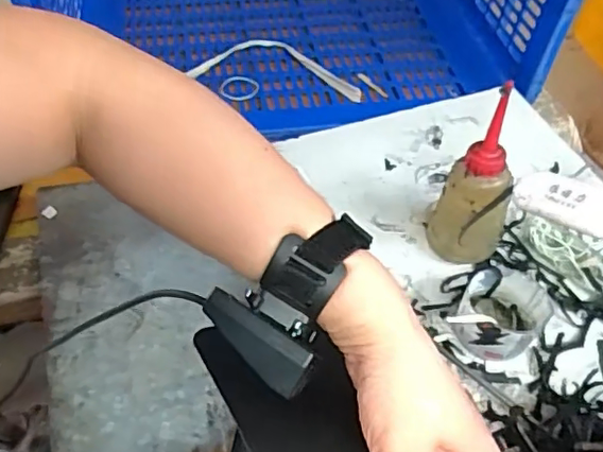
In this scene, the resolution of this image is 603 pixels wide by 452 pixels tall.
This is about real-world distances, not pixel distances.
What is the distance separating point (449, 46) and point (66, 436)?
730 mm

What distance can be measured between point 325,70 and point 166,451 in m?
0.558

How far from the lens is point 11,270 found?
0.632 meters

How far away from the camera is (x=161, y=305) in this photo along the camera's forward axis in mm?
536

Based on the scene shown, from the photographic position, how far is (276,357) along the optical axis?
31.7 centimetres

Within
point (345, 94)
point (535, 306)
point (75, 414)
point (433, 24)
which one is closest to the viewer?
point (75, 414)

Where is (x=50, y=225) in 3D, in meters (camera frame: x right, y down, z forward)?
(-0.254, -0.001, 0.585)

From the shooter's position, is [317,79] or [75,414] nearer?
[75,414]

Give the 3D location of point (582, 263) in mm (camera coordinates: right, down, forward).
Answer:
(263, 36, 570)

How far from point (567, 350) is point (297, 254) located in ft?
1.139

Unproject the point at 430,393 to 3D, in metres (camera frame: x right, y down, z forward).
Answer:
(0.060, 0.078, 0.279)

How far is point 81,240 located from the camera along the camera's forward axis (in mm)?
577

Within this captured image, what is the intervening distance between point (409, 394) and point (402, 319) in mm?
35

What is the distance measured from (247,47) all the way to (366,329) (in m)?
0.650

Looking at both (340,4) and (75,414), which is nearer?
(75,414)

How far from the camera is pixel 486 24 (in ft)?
2.828

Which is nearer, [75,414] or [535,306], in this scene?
[75,414]

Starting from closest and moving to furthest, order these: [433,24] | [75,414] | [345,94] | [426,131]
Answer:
[75,414]
[426,131]
[345,94]
[433,24]

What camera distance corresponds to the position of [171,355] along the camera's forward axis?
0.510 m

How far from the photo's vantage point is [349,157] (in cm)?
67.5

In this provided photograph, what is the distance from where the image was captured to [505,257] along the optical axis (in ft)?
1.947

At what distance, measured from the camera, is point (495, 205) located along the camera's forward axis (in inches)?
20.90

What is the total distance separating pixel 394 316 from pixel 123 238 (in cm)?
36.7
